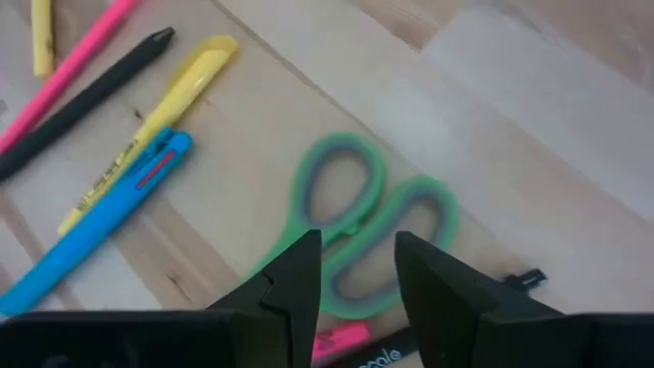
If you rotated the image a half turn, which side of the green scissors at pixel (357, 240) would the blue pen at pixel (92, 230) be on, right or left?
right
In the camera's image, would moving the green scissors at pixel (357, 240) straight to the right head it toward the blue pen at pixel (92, 230)?
no
If this photo were rotated 180 degrees, which would then sit nearer the bottom edge, the pink marker at pixel (342, 340) or the blue pen at pixel (92, 230)?
the blue pen
Cropping away the upper part of the picture bit by bit, which of the green scissors at pixel (357, 240) or the pink marker at pixel (342, 340) is the last to remain?
the pink marker
